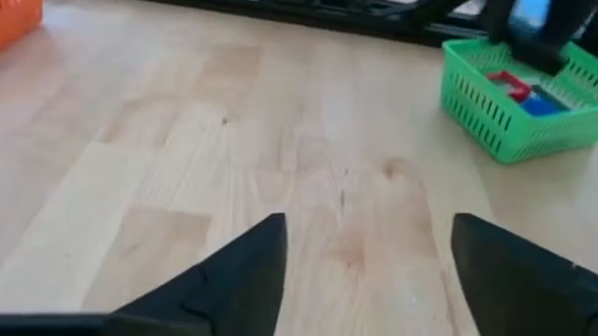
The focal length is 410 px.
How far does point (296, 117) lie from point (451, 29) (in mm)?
249

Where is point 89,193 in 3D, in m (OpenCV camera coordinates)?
(-0.125, 0.015, 0.255)

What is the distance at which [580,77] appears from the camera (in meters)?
0.37

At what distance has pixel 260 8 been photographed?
450 mm

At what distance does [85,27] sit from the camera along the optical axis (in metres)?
0.40

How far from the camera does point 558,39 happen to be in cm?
22.9

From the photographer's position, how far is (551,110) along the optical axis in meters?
0.33

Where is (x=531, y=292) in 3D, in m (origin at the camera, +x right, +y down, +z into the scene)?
(0.041, 0.022, 0.069)

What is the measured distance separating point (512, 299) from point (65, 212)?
9.49 inches

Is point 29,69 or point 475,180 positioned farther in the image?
point 29,69

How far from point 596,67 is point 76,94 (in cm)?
44.4

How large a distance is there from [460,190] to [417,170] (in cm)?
3.4

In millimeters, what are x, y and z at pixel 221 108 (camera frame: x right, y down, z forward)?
(-61, -48, 331)

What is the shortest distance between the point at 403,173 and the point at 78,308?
21.4cm

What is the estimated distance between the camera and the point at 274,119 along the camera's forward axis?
32.8 centimetres

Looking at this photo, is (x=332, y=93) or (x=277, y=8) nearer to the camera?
(x=332, y=93)

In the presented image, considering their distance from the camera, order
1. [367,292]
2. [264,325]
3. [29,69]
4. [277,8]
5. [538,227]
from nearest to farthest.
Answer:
[264,325]
[367,292]
[538,227]
[29,69]
[277,8]

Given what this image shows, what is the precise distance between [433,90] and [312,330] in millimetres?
270

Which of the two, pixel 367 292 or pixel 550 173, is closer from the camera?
pixel 367 292

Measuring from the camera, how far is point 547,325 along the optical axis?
6.5 centimetres

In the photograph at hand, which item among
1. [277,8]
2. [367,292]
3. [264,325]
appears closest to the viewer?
[264,325]

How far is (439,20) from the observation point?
0.47 m

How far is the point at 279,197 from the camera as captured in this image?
27.0 centimetres
